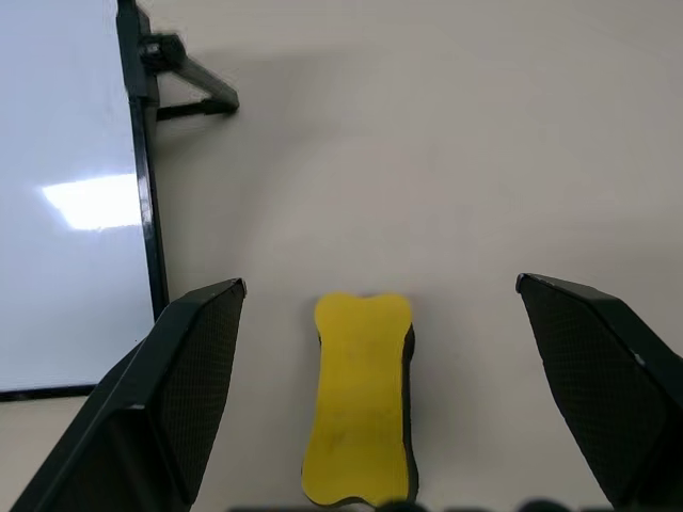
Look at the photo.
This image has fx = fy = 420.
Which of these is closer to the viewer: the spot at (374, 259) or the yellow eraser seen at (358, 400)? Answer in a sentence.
The nearer to the camera, of the spot at (374, 259) and the yellow eraser seen at (358, 400), is the yellow eraser seen at (358, 400).
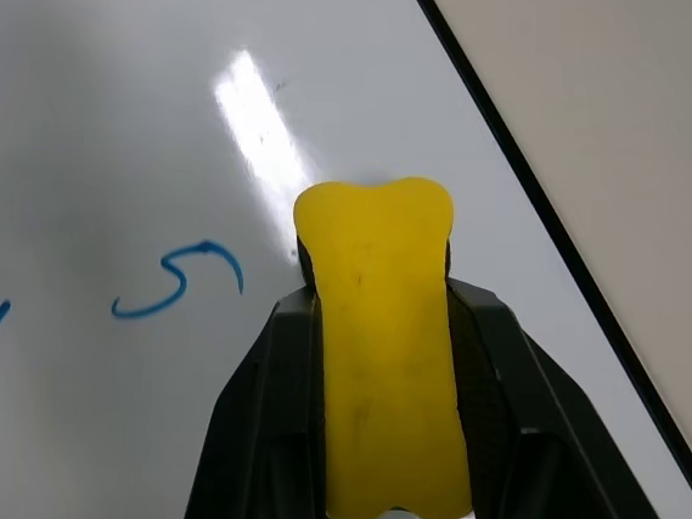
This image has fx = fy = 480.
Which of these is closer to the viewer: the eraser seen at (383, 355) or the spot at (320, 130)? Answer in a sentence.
The nearer to the camera, of the eraser seen at (383, 355) and the spot at (320, 130), is the eraser seen at (383, 355).
